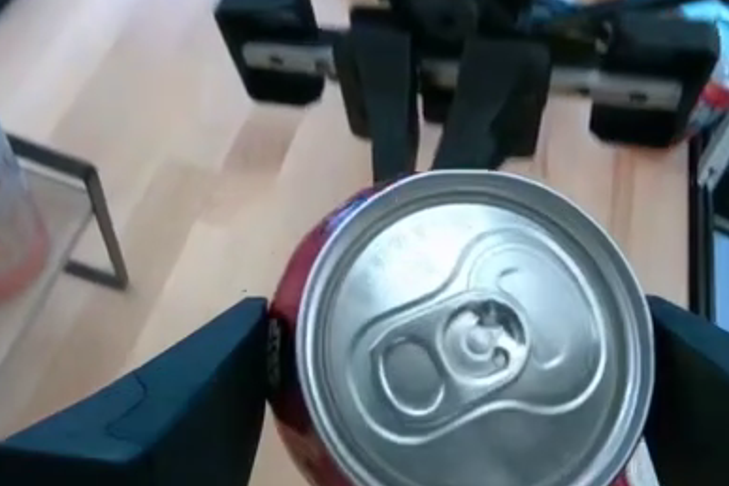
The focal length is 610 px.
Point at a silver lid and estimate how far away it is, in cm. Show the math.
Pixel: (473, 351)
Endpoints: (298, 357), (652, 357)
Span in pixels = 652 − 298 = 354 px
Physical span ≈ 5.0 cm
Distance = focal length × physical span / span in pixels = 610 × 5.0 / 354 = 8.6 cm
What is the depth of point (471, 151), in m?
0.201
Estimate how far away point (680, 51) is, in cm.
20.5
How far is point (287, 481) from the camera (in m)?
0.440
